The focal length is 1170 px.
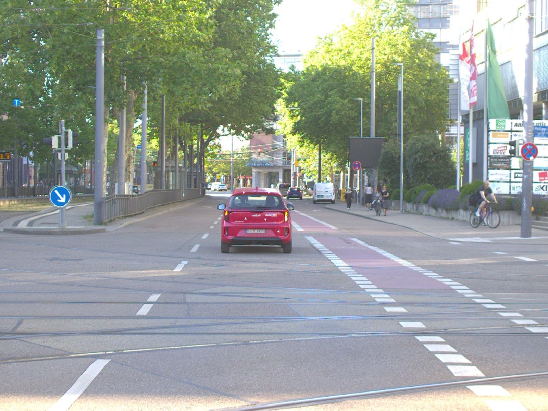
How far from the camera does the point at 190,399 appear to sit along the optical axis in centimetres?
848

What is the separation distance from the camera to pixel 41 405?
321 inches

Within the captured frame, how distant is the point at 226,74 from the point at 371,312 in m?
28.7

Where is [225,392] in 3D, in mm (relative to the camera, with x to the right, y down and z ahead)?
(-366, 1408, 8896)

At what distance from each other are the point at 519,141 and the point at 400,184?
31.1m

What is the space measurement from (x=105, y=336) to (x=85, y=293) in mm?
4496

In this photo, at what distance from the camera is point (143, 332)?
40.6 ft

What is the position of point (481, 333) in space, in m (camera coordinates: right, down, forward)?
(2.24, 1.38, 12.74)

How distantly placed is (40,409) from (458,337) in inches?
221

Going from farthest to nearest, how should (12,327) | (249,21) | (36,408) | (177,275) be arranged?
1. (249,21)
2. (177,275)
3. (12,327)
4. (36,408)

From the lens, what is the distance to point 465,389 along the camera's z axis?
30.1 feet

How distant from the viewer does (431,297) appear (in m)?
16.8

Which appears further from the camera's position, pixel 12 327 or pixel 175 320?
pixel 175 320

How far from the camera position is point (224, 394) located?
8.71 metres

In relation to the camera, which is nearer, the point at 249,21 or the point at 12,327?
the point at 12,327

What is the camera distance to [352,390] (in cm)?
911

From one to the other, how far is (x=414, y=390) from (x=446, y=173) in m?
57.7

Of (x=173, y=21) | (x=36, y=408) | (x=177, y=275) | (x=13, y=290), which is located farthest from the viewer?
(x=173, y=21)

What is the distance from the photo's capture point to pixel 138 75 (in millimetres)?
43144

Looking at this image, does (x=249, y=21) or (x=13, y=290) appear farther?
(x=249, y=21)

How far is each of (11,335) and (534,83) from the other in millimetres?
64296

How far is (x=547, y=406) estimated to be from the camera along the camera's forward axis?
8426 millimetres

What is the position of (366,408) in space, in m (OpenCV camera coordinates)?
(0.67, 1.46, 8.53)
